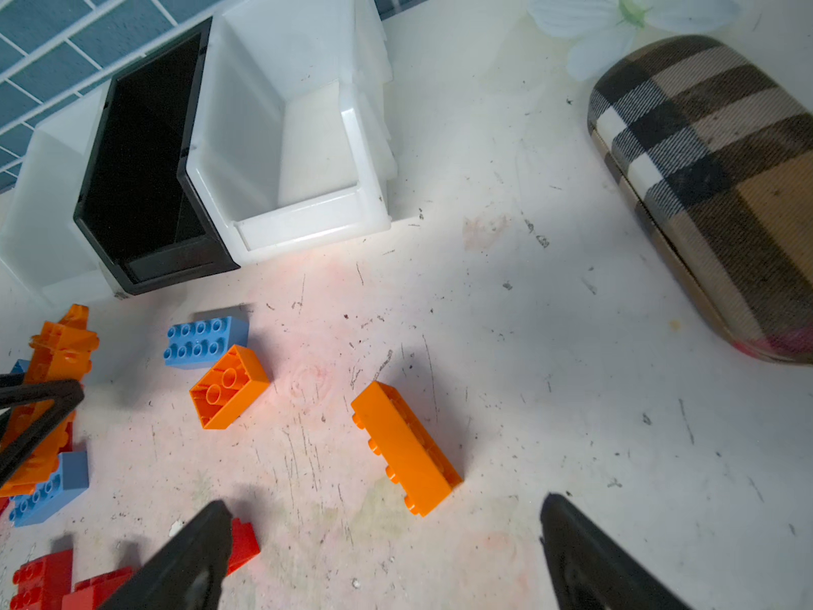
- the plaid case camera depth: 14.8 cm
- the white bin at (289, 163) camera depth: 30.4 cm
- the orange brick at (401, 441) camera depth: 17.4 cm
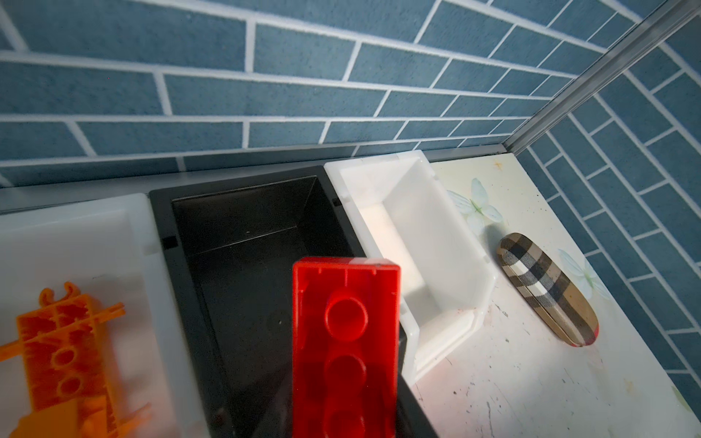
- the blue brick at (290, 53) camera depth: 19.8 cm
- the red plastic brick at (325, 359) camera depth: 7.3 cm
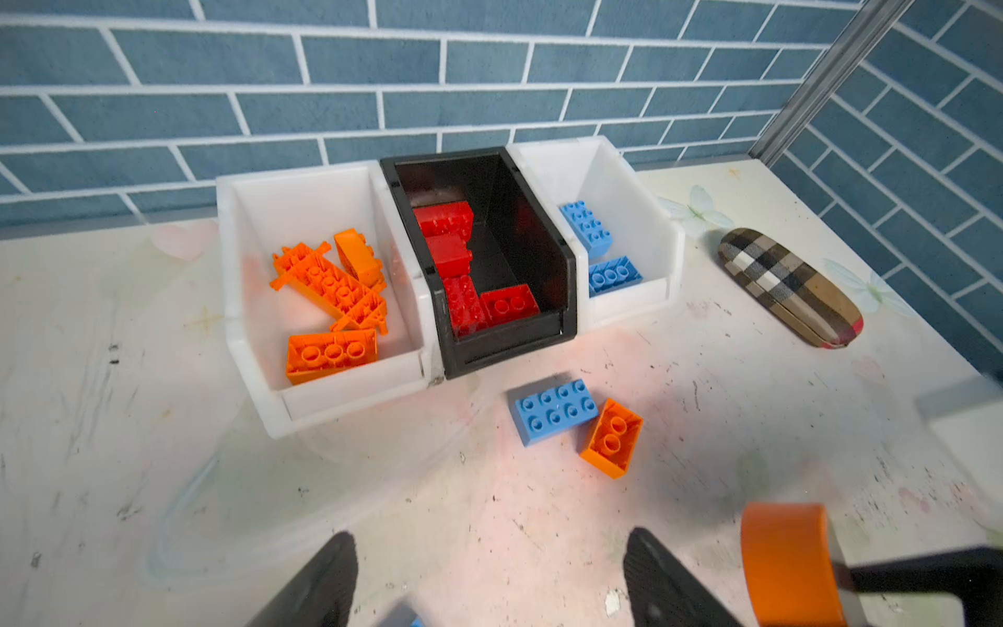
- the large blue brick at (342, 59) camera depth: 31.1 cm
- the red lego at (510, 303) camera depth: 31.9 cm
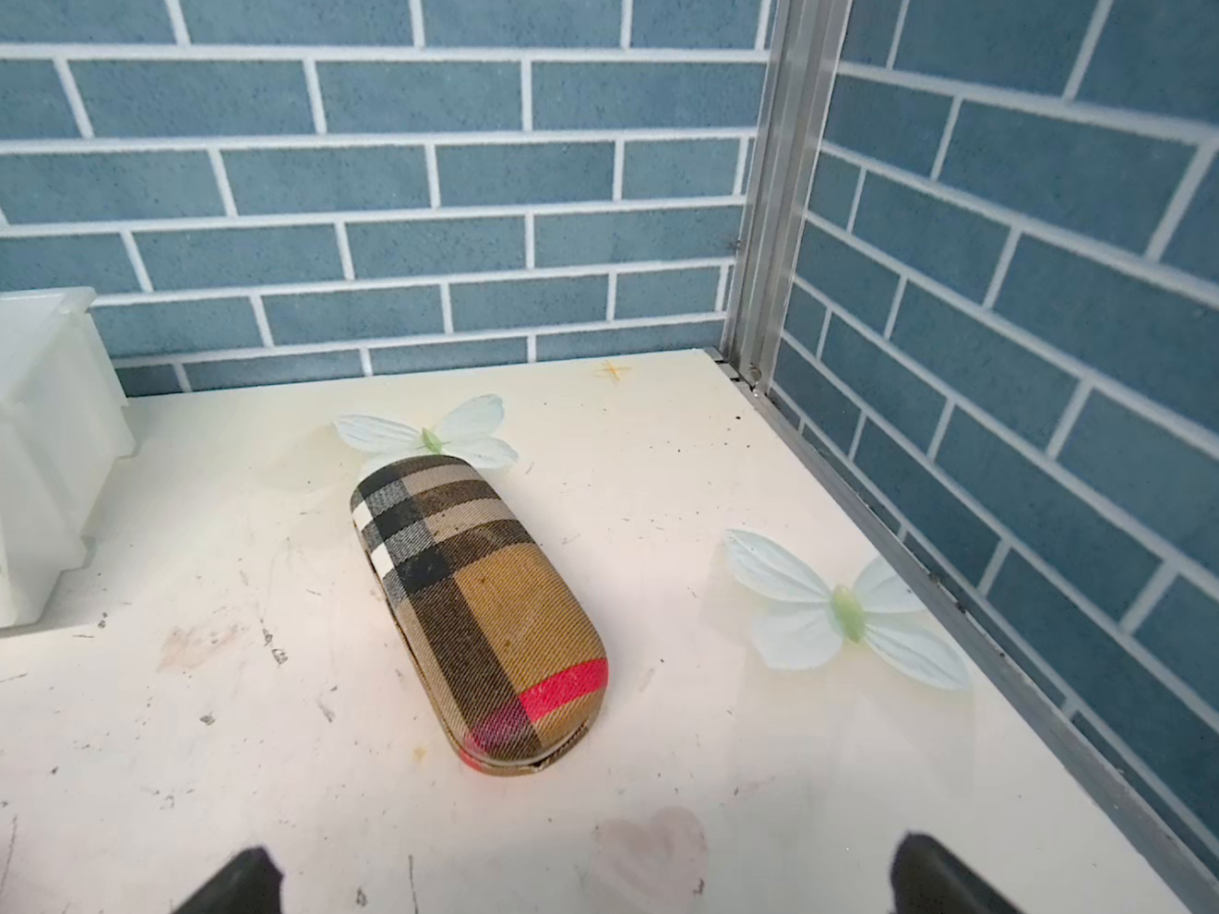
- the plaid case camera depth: 22.6 cm
